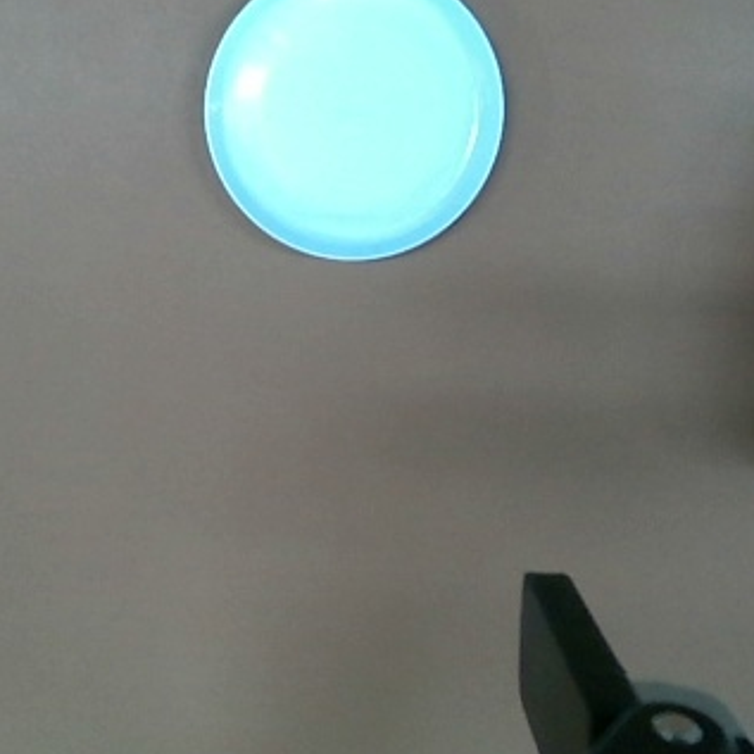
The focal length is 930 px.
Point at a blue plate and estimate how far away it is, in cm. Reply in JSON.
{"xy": [355, 98], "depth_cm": 58.5}
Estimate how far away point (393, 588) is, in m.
0.633
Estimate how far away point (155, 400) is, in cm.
61.8
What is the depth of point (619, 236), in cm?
59.9
